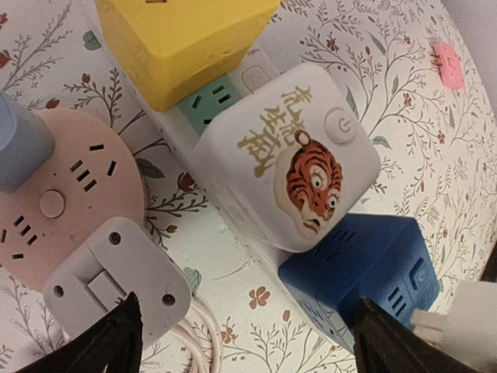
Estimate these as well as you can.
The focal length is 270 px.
Input: Which way should the camera pan to push the blue cube at (357, 272) out of the frame as quickly as possible: right or left?
Output: left
Input: To push the blue cube at (357, 272) toward the flat white plug at (116, 276), should I put my hand on the right or left side of the blue cube at (357, 272), as seen from the camera?
Output: right
